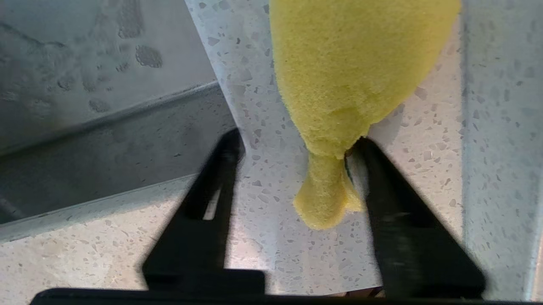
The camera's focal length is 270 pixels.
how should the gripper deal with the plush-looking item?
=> grip it gently at the narrow neck, since it looks soft and would squash easily.
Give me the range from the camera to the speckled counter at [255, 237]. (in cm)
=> 16 cm
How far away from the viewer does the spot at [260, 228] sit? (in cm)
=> 16 cm
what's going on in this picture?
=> two black gripper fingers are around the narrow end of a soft yellow object over a speckled pale surface, with a grey metallic-looking area with some spots on it off to the left.
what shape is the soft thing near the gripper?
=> it's wide and rounded at one end, then narrows to a pinched neck with a small flared tip.
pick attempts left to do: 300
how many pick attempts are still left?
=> there are 300 pick attempts left.
